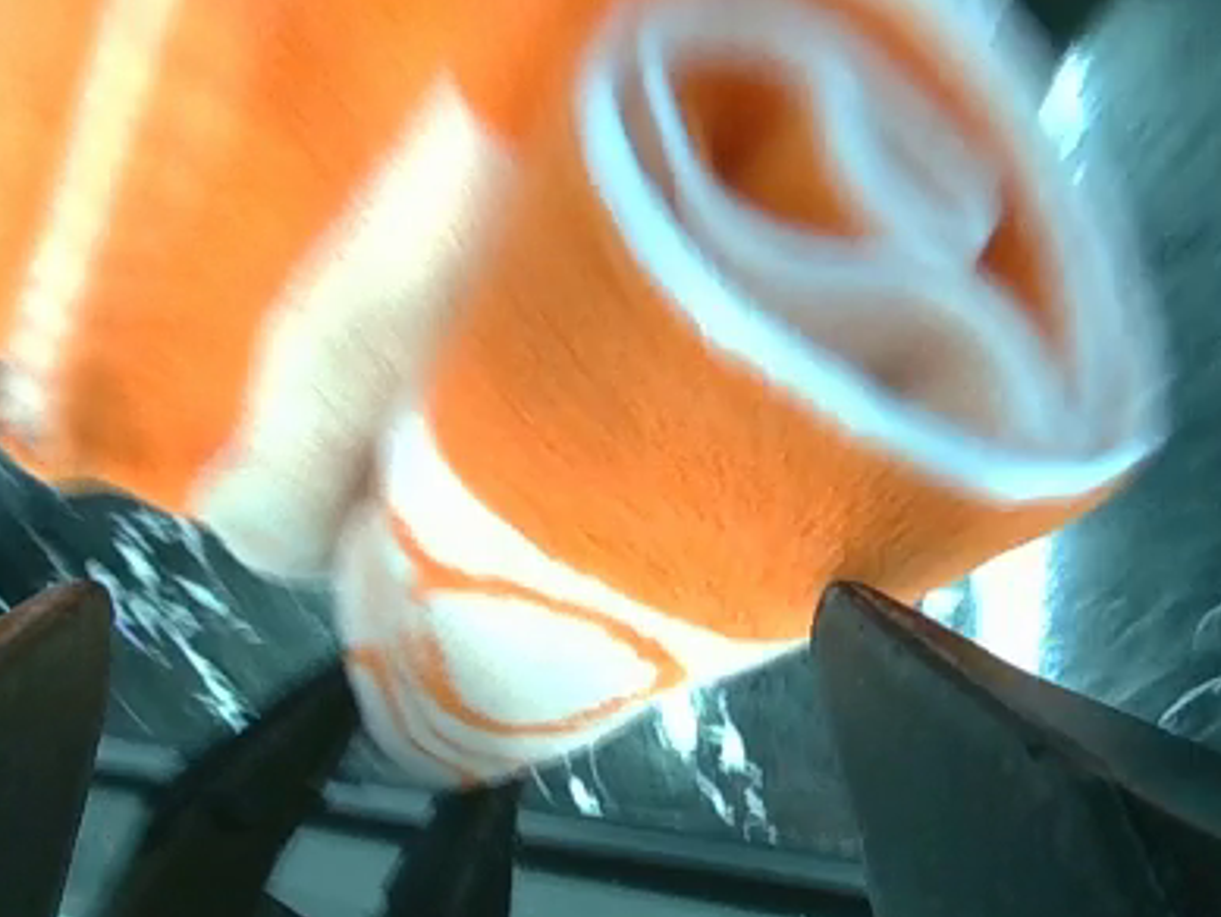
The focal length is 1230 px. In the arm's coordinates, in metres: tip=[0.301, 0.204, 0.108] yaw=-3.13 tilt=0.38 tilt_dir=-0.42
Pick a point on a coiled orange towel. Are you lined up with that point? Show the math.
Coiled orange towel: at (340, 168)
Spot straight below the gripper: (508, 508)
Gap right in the picture ≈ -0.047 m
Gap up in the picture ≈ 0.016 m
Picture right, in the arm's axes = (cos(yaw), sin(yaw)) = (cos(-3.13), sin(-3.13)) = (-1.000, -0.012)
Picture up, in the arm's axes = (-sin(yaw), cos(yaw)) = (0.012, -1.000)
Move = gap right × picture right + gap up × picture up = -0.047 × (-1.000, -0.012) + 0.016 × (0.012, -1.000) = (0.047, -0.015) m
New position = tip + move = (0.301, 0.204) + (0.047, -0.015) = (0.348, 0.189) m
Distance to move = √(0.047² + (-0.015)²) = 0.049 m
Lined up (within 0.02 m)? 0.049 ≥ 0.02, so no
